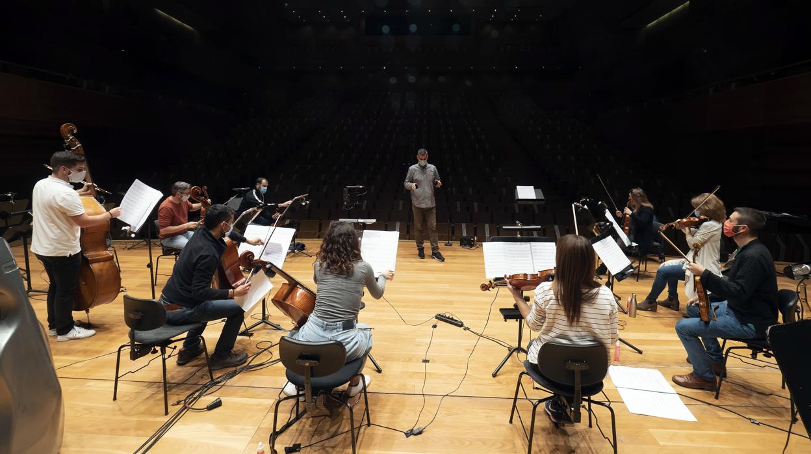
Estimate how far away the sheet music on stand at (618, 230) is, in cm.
467.6
